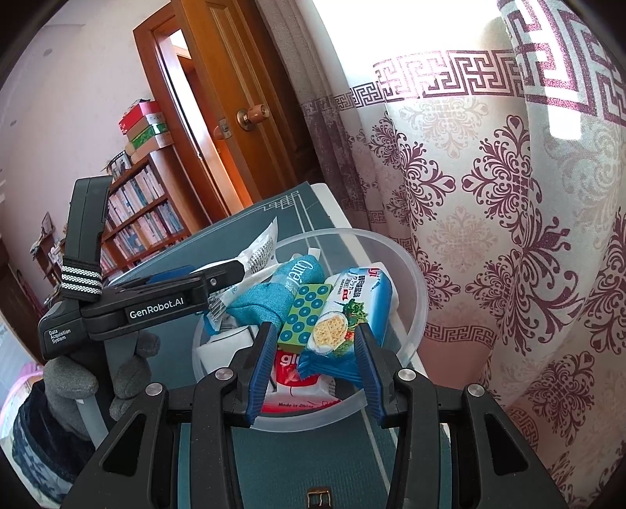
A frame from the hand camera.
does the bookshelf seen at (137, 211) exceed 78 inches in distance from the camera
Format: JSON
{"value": false}

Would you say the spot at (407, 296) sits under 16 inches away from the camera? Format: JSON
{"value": true}

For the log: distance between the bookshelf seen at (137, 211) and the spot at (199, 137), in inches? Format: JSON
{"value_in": 24.6}

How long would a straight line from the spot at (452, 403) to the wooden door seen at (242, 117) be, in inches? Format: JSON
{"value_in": 27.9}

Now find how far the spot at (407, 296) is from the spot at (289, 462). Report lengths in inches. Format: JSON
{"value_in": 6.4}

